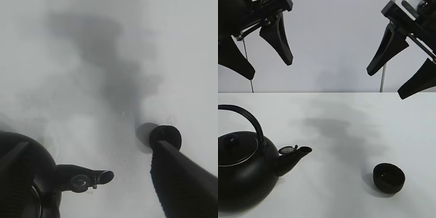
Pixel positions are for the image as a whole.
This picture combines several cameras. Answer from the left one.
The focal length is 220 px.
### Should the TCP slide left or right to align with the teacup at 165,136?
right

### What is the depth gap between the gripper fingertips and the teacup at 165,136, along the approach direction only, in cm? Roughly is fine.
22 cm

